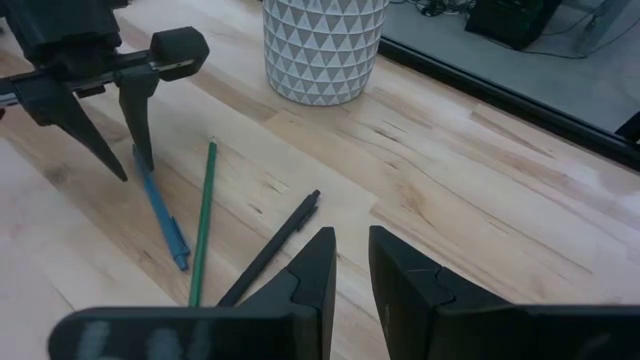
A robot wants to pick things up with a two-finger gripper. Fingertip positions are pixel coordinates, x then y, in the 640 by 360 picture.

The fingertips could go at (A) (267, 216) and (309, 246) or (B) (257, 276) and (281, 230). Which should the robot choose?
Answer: A

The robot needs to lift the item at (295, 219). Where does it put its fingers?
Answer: [[262, 232], [294, 253]]

